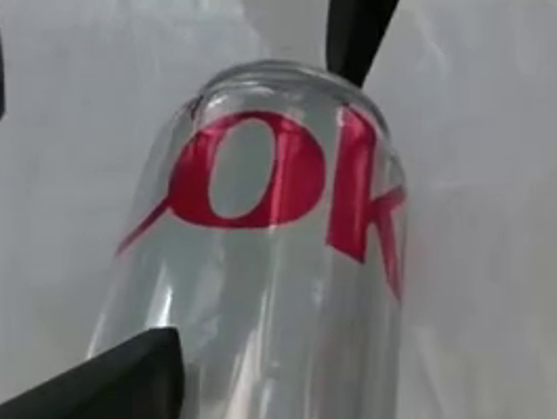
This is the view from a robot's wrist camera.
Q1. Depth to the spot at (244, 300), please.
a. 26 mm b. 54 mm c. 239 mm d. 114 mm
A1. d

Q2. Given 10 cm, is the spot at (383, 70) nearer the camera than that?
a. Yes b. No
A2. b

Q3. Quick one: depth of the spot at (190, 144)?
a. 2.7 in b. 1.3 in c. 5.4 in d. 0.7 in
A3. c

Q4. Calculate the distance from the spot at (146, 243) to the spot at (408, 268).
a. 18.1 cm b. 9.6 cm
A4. b

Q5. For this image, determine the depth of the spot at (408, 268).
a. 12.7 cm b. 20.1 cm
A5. b

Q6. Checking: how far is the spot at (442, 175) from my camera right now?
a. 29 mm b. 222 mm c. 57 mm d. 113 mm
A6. b

